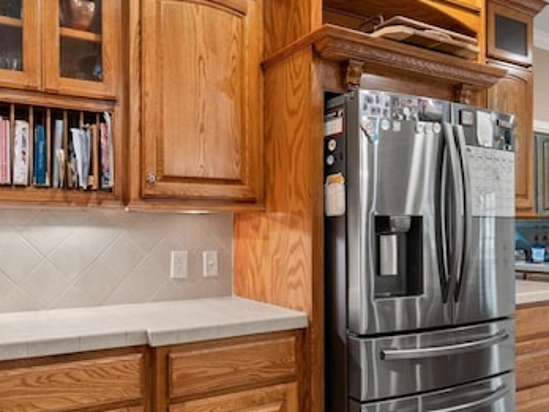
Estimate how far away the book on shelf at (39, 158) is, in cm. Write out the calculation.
Opposite edges: (39, 123), (40, 186)
Physical size ≈ 23.3 cm
Size in the image = √((40 - 39)² + (186 - 123)²) = 63 px
Focal length ≈ 510 px
Distance from the camera = focal length × physical size / size in the image = 510 × 23.3 / 63 = 188.6 cm
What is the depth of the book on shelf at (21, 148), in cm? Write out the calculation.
Opposite edges: (22, 120), (20, 185)
Physical size ≈ 23.7 cm
Size in the image = √((22 - 20)² + (185 - 120)²) = 65 px
Distance from the camera = focal length × physical size / size in the image = 510 × 23.7 / 65 = 186.0 cm
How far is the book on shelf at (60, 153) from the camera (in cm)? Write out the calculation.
Opposite edges: (59, 119), (59, 188)
Physical size ≈ 26.1 cm
Size in the image = 188 - 119 = 69 px
Distance from the camera = focal length × physical size / size in the image = 510 × 26.1 / 69 = 192.9 cm
